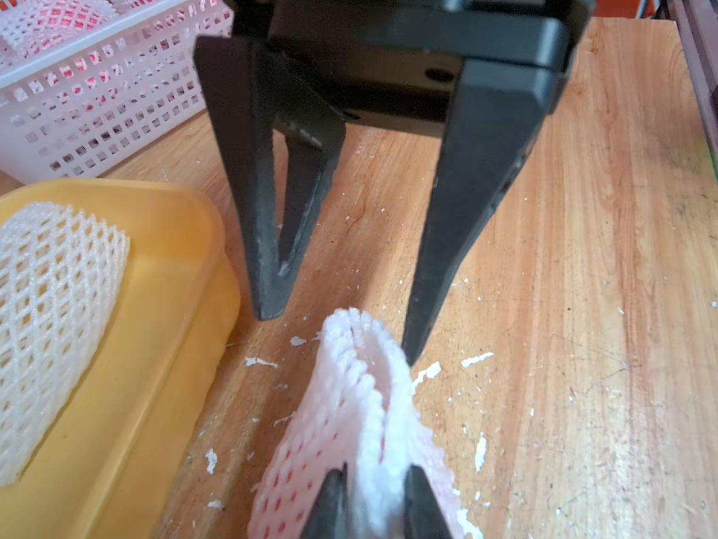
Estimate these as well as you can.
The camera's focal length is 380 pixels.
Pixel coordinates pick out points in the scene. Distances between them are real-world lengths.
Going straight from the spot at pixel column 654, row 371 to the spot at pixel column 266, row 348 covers two hundred nineteen millimetres.
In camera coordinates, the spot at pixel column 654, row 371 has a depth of two hundred four millimetres.
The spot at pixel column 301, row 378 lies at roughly two hundred twenty-two millimetres from the camera.
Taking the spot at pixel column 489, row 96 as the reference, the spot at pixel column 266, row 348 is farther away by one hundred forty-four millimetres.
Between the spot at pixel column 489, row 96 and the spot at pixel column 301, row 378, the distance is one hundred seventy-five millimetres.
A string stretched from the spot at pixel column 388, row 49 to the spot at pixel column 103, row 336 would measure two hundred twenty-five millimetres.
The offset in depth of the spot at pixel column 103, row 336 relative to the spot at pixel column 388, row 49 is one hundred thirty-four millimetres.
